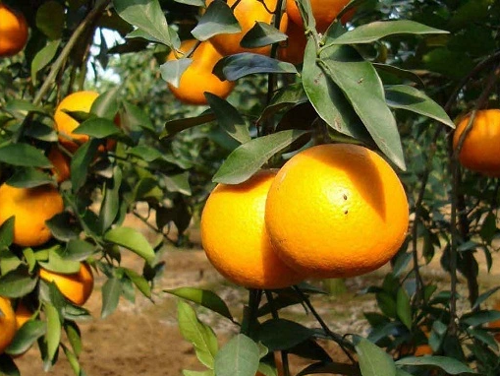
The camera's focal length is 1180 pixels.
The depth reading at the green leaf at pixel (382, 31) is 26.6 inches.
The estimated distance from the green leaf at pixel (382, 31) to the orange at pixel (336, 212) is 4.2 inches.
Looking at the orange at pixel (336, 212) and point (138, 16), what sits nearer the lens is the orange at pixel (336, 212).
